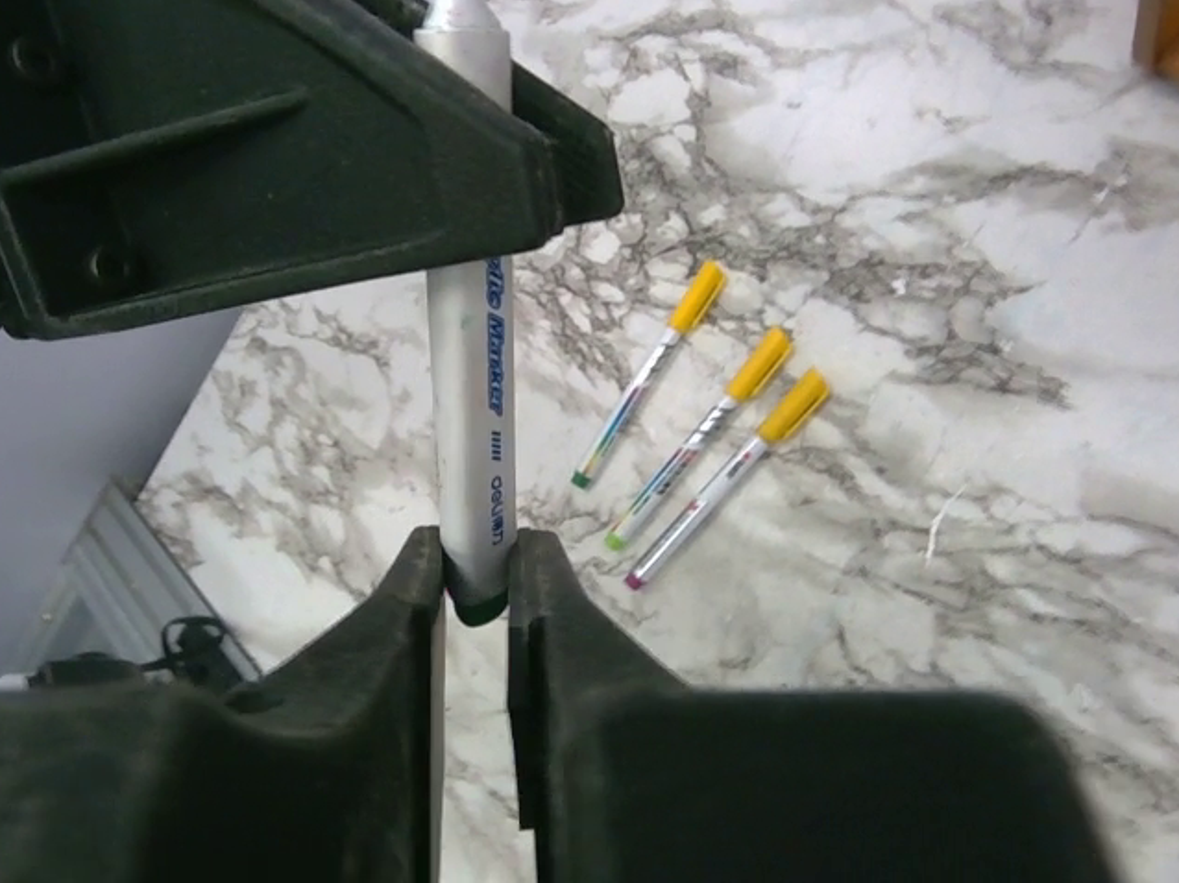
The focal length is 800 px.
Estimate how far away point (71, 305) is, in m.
0.122
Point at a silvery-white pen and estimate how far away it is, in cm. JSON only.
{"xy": [462, 34], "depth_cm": 10.3}
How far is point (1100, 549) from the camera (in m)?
0.314
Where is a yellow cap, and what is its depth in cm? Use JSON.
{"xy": [804, 398], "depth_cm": 38.4}
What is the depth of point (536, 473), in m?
0.466
